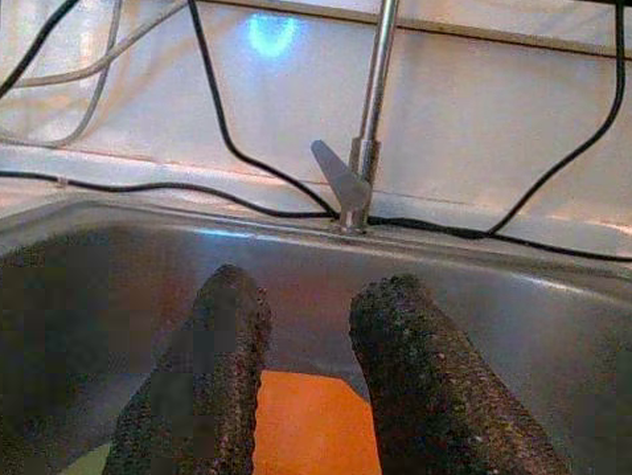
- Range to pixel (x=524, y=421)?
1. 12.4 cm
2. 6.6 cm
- 2
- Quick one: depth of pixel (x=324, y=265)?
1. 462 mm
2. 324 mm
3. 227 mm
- 1
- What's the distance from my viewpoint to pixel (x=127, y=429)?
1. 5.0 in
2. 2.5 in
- 2
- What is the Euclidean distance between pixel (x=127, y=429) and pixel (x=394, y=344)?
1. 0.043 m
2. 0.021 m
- 1
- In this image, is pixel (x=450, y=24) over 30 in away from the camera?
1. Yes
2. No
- 2
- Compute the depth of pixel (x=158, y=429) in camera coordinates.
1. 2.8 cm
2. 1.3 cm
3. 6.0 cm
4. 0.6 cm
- 3
